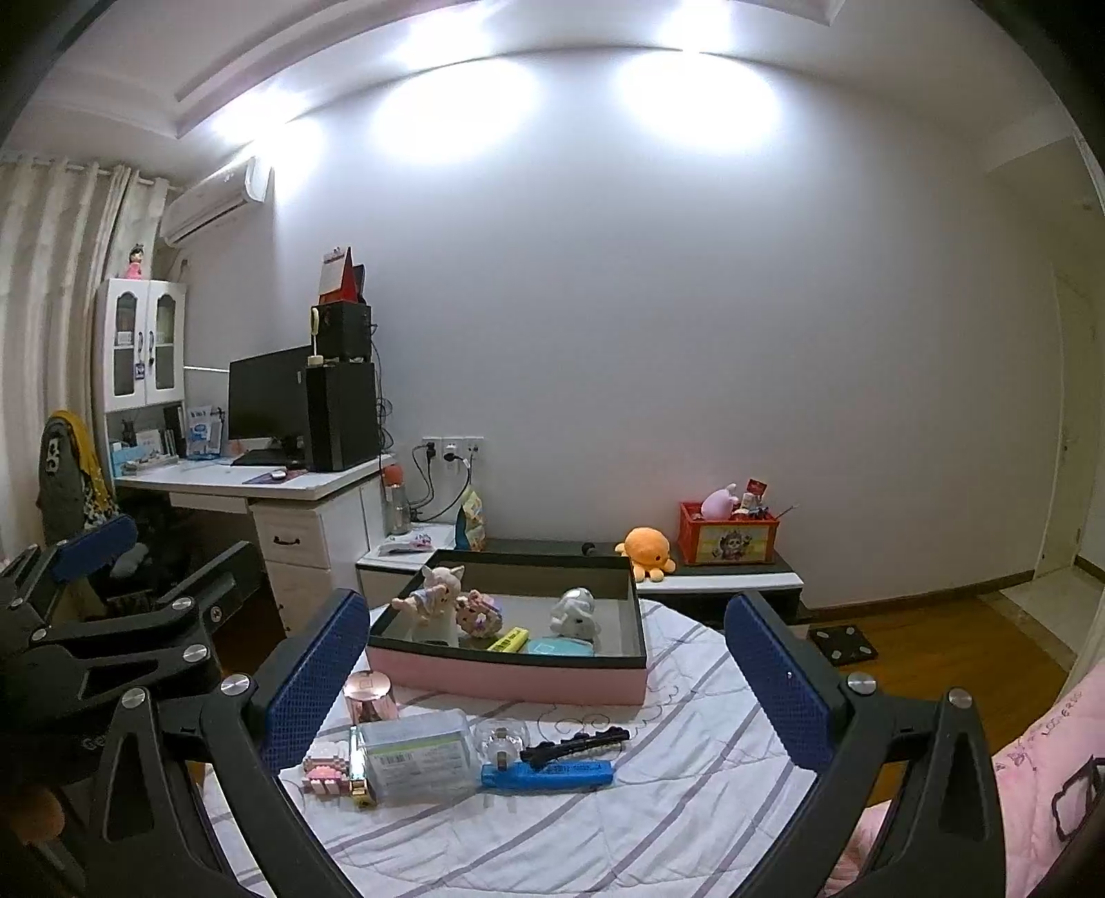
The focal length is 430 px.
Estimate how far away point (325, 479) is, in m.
1.210
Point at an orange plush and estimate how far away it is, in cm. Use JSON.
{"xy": [646, 549], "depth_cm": 124.9}
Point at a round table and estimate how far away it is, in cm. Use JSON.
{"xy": [690, 794], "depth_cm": 24.0}
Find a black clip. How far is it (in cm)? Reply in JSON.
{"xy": [573, 744], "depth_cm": 29.4}
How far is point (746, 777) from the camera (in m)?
0.244
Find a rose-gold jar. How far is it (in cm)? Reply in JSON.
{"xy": [370, 693], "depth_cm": 30.5}
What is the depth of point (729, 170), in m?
1.205
